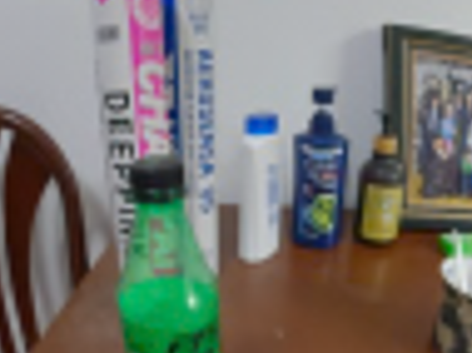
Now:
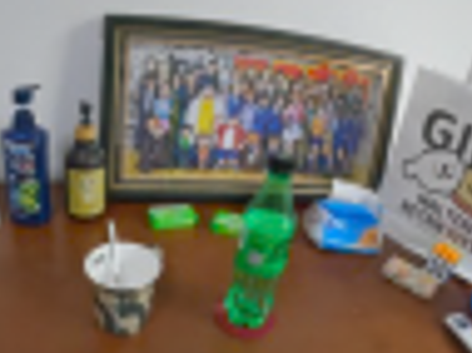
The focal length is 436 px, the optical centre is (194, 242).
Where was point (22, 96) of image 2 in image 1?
[322, 97]
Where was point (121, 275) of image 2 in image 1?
[463, 294]
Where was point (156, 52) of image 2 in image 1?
[435, 68]
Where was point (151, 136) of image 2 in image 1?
[437, 158]
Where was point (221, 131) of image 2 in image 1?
out of view
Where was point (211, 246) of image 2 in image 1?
out of view
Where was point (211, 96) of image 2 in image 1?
out of view
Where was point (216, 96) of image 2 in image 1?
out of view
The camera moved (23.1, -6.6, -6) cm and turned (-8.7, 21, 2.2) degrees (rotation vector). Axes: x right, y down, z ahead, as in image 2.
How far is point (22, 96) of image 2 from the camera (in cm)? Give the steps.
Same point in image 1: (322, 97)
Lens distortion: too large to triangulate
Estimated depth ≈ 61.7 cm
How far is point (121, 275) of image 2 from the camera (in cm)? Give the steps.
Same point in image 1: (463, 294)
Lens distortion: too large to triangulate
Estimated depth ≈ 57.5 cm
